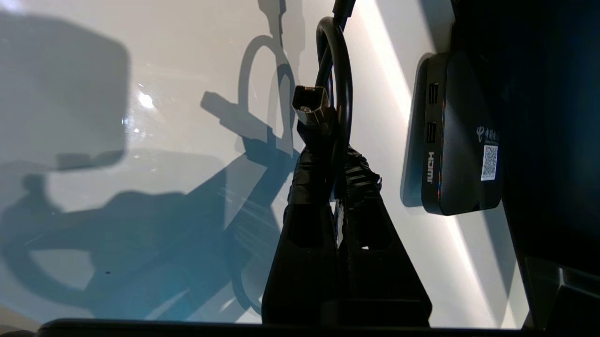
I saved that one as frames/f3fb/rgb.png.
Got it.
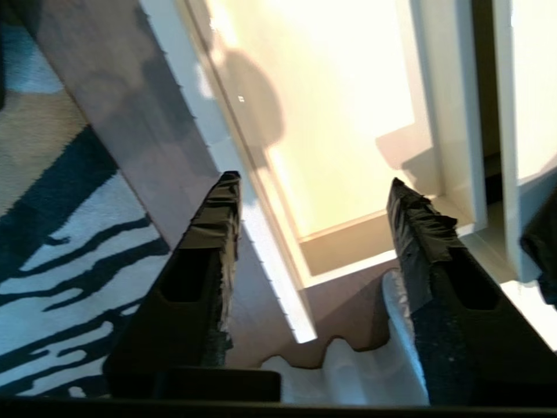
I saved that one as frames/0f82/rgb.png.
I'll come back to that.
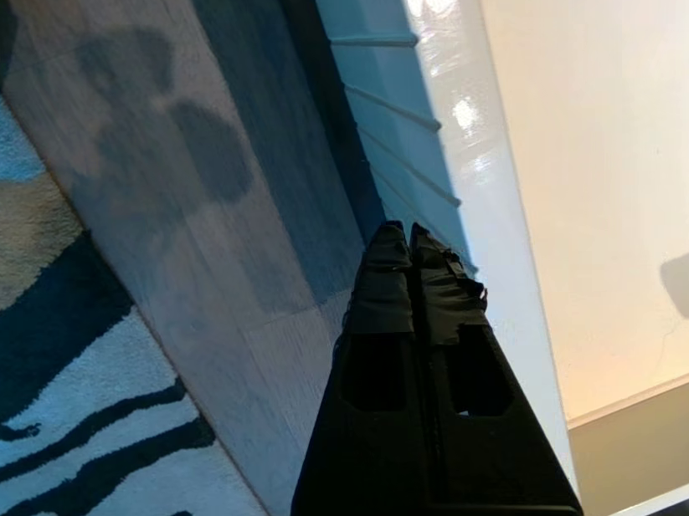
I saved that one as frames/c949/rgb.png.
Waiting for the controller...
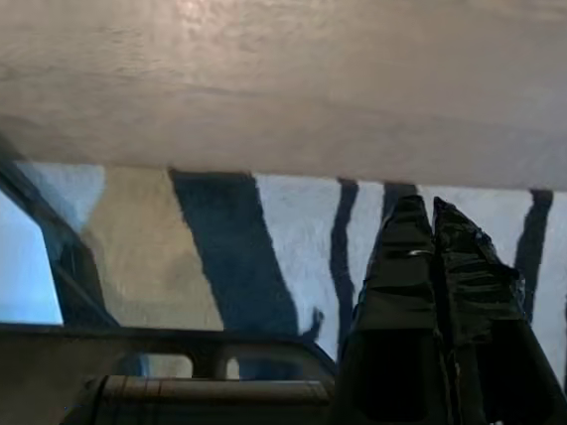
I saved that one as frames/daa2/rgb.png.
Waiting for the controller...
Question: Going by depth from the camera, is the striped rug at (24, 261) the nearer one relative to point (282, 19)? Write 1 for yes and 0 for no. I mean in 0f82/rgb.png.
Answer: 0

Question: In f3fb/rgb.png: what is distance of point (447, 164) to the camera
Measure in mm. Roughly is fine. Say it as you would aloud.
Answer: One hundred ninety-nine millimetres

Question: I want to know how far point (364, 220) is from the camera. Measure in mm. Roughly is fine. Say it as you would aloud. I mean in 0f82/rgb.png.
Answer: Four hundred twenty-nine millimetres

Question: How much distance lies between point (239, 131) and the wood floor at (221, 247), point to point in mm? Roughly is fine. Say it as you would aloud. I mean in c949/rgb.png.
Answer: One hundred seventeen millimetres

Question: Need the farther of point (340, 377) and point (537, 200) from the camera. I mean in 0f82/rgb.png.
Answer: Point (340, 377)

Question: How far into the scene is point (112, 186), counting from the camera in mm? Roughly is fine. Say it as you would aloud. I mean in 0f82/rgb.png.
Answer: Six hundred sixty-two millimetres

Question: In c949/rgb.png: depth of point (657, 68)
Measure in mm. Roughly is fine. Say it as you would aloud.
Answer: Two hundred forty-six millimetres

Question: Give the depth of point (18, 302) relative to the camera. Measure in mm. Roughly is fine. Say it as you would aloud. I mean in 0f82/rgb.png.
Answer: Seven hundred thirty-one millimetres

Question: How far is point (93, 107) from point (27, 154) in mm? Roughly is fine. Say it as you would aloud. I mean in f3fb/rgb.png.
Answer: Twenty-three millimetres

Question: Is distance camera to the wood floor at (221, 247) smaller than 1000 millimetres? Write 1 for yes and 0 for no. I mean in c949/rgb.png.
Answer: 1

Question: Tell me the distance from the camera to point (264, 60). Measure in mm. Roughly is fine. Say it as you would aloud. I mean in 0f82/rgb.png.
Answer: Three hundred forty-seven millimetres

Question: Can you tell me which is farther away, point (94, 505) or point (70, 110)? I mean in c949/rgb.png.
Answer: Point (94, 505)

